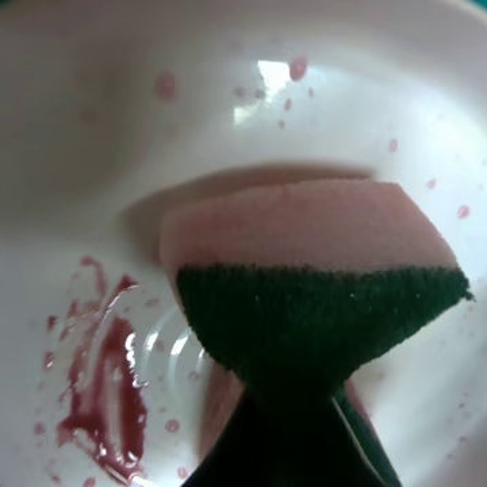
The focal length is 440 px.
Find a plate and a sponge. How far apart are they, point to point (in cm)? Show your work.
Plate: pixel (91, 112), depth ≈ 8.2 cm
Sponge: pixel (311, 265), depth ≈ 7.9 cm
Gap in the image plane ≈ 5.0 cm
Depth gap = 8.2 - 7.9 = 0.3 cm
Distance = √(gap in the image plane² + depth gap²) = √(5.0² + 0.3²) = 5.0 cm
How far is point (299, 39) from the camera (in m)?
0.084
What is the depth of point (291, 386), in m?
0.077
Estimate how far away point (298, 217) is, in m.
0.090
